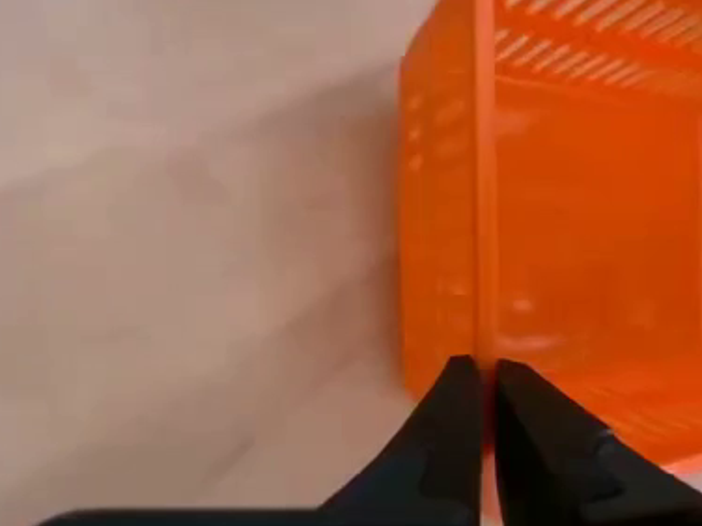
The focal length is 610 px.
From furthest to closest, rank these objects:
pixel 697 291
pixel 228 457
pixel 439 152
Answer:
pixel 697 291, pixel 228 457, pixel 439 152

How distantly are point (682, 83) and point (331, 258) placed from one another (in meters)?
0.113

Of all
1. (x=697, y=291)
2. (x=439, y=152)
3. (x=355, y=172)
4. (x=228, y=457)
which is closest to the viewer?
(x=439, y=152)

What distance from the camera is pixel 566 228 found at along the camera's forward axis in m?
0.169

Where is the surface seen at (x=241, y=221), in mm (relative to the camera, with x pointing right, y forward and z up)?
(-25, 147, 10)

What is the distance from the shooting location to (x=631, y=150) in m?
0.176

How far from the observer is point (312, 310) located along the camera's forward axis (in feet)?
0.493

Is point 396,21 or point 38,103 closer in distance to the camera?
point 38,103

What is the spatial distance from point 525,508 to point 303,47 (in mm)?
125

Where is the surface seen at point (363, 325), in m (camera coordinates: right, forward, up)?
(0.004, 0.155, -0.016)

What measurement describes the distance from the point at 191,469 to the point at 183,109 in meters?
0.080

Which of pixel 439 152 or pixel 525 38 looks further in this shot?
pixel 525 38

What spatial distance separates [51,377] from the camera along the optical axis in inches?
5.03

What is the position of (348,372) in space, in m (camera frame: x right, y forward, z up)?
(0.000, 0.151, -0.027)

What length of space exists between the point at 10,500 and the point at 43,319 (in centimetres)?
3.4

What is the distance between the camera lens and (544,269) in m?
0.166

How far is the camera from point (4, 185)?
0.130 meters

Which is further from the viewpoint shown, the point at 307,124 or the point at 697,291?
the point at 697,291

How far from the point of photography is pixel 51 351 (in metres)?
0.128

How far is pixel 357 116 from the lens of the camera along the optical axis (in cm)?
16.2

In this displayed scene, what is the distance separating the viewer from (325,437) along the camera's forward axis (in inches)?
5.79

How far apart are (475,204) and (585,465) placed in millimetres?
47

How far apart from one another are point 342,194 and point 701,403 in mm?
107
